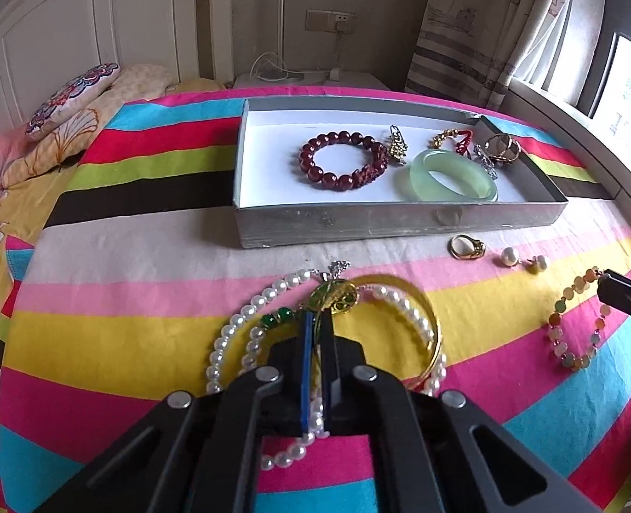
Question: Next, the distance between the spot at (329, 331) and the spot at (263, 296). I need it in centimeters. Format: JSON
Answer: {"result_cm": 5.3}

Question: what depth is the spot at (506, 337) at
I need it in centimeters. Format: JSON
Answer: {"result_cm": 13.8}

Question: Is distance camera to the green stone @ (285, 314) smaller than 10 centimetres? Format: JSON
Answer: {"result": false}

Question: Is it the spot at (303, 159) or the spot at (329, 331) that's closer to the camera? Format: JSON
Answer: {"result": "spot at (329, 331)"}

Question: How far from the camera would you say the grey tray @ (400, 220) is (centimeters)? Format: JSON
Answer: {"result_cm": 16.6}

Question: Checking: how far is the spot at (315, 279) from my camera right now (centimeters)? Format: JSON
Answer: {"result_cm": 15.7}

